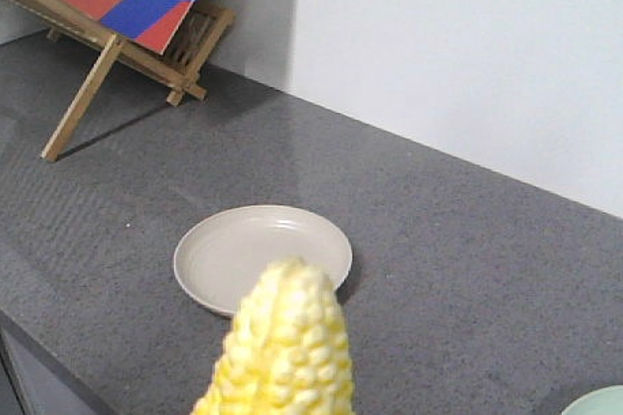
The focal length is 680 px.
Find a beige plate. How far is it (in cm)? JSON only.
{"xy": [222, 257], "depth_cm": 78.4}
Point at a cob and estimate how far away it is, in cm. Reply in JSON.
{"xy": [272, 407], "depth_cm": 11.1}
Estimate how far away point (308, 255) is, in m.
0.793
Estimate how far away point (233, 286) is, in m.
0.745
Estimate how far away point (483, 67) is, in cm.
85.8
